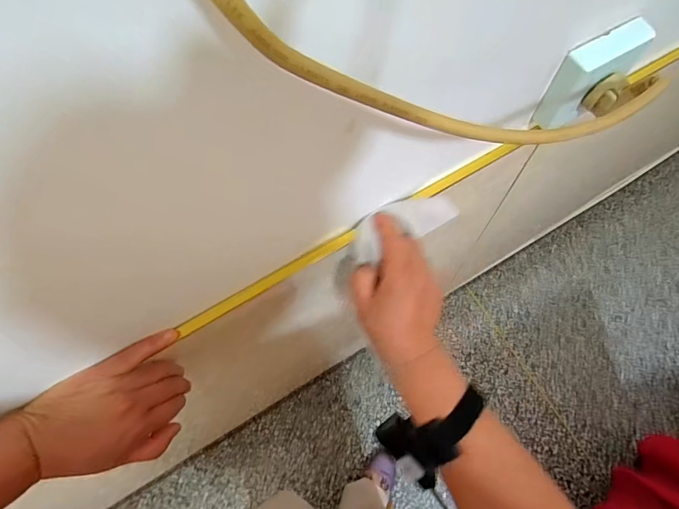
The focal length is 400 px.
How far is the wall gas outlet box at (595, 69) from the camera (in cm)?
37.4
